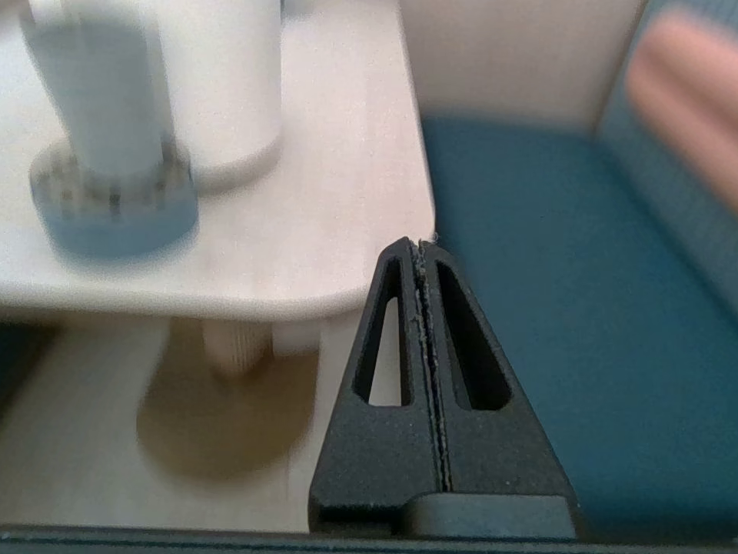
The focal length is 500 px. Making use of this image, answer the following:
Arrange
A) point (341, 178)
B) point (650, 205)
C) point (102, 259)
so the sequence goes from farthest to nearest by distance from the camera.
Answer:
point (650, 205)
point (341, 178)
point (102, 259)

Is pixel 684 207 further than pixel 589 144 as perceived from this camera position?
No

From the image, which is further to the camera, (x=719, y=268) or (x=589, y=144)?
(x=589, y=144)

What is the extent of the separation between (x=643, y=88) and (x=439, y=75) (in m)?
0.526

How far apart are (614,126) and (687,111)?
302 mm

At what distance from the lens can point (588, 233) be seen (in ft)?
3.322

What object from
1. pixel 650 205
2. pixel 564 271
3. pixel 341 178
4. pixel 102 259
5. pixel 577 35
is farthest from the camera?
pixel 577 35

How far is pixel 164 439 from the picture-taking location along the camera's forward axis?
1058mm

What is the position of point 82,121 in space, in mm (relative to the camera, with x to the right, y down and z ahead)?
(-205, -111, 350)

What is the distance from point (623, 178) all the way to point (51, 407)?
143.4cm

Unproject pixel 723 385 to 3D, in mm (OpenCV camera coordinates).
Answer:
(538, 164, 744)

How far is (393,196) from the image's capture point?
1.695ft

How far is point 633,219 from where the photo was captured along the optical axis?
1.066 metres

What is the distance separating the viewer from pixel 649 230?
1.041 metres

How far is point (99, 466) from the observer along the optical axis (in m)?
0.993

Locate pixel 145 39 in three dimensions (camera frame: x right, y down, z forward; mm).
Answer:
(-167, -177, 365)

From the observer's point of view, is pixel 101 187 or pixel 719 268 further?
pixel 719 268

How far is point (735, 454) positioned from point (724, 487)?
58 mm

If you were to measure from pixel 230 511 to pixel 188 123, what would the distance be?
31.96 inches

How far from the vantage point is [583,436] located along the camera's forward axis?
0.651 metres

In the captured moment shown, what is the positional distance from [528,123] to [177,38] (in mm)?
1219

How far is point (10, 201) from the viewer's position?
436 mm

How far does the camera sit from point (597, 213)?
1072mm
